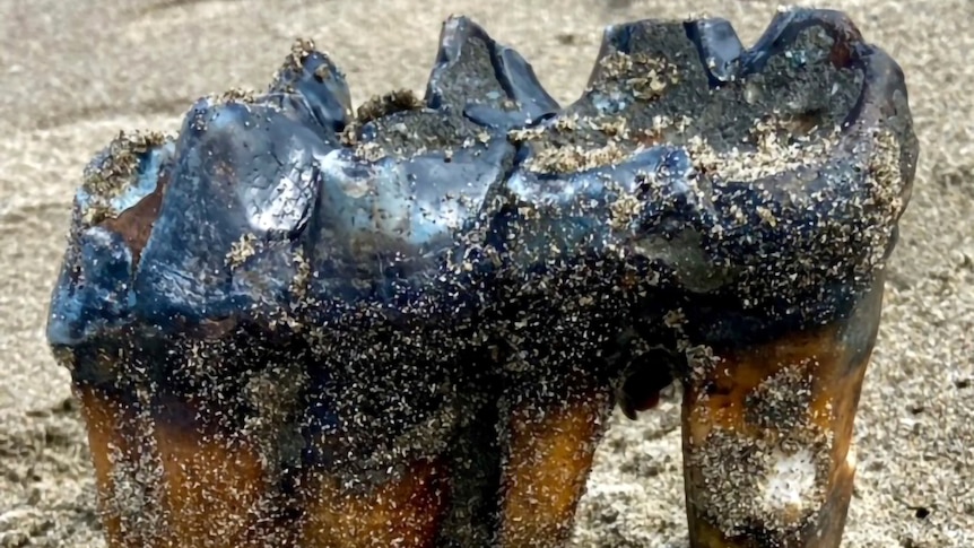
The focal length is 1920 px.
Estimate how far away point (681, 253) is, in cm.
35.9
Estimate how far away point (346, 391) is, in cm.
37.0
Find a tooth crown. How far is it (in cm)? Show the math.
Pixel: (512, 180)
Edge pixels: (78, 227), (912, 139)
Apparent size = sqrt((912 - 78)^2 + (227 - 139)^2) = 839 px
Real size ≈ 16.0 cm
Depth = focal length * real size / apparent size = 1920 * 16.0 / 839 = 36.6 cm
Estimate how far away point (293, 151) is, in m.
0.370
